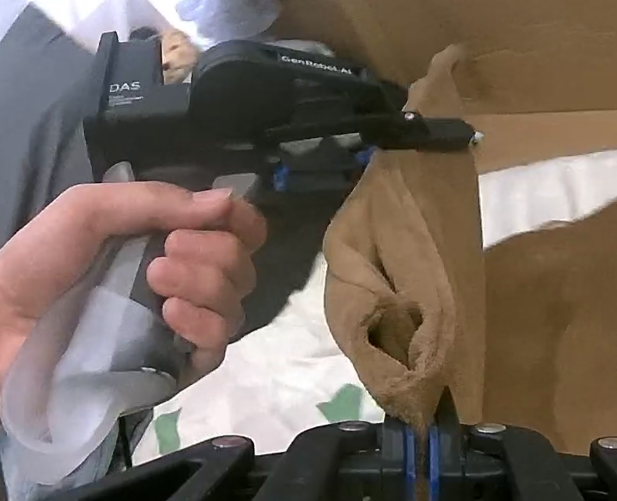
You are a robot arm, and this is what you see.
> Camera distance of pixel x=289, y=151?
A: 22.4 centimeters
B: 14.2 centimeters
A
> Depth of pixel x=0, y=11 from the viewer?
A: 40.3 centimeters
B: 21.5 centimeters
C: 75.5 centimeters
C
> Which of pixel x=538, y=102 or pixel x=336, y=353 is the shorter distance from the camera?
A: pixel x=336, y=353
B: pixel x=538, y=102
A
